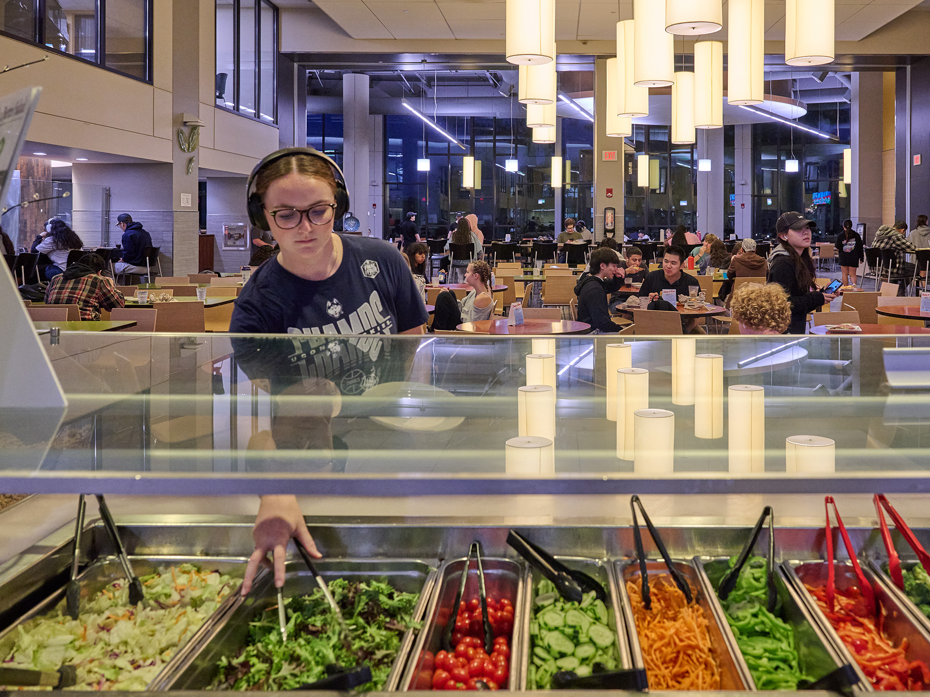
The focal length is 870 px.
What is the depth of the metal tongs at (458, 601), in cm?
137.1
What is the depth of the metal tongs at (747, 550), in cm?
149.8
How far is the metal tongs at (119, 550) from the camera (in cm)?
155.8
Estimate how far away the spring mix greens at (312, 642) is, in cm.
138.0
